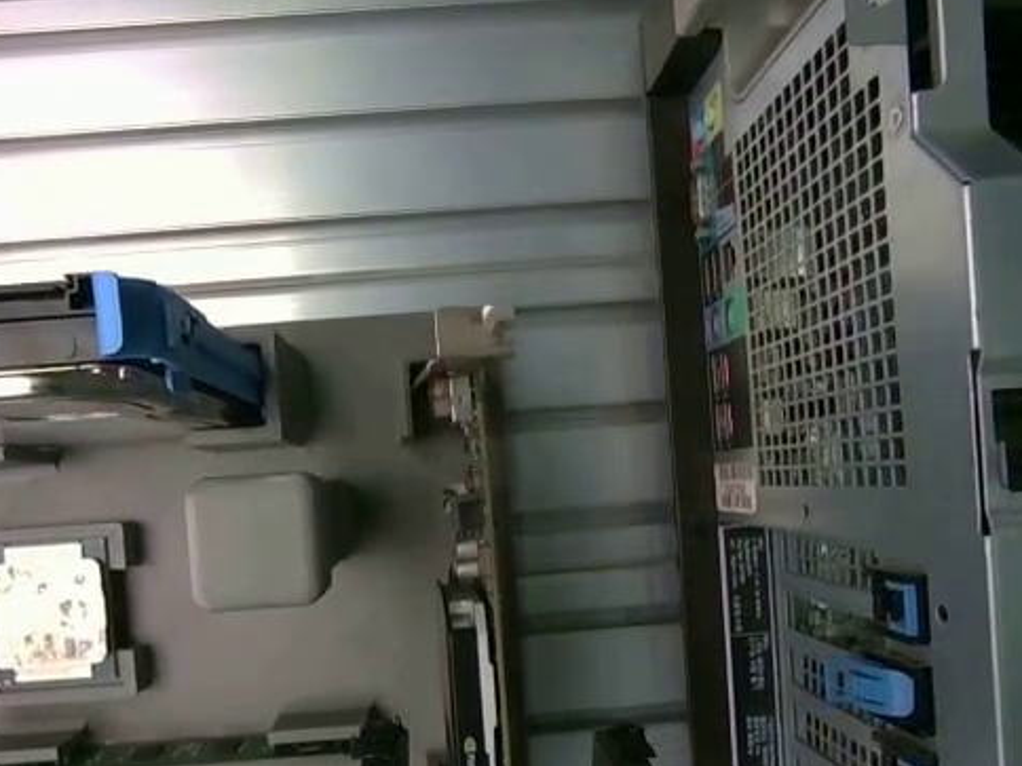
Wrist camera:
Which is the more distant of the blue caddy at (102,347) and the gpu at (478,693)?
It's the gpu.
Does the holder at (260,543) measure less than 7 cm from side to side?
Yes.
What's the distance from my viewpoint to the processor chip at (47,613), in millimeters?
The processor chip at (47,613) sits about 302 mm away.
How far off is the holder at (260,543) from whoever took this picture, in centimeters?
I'd estimate 17.8 cm.
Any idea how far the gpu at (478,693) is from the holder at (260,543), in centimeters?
That's roughly 9.5 cm.
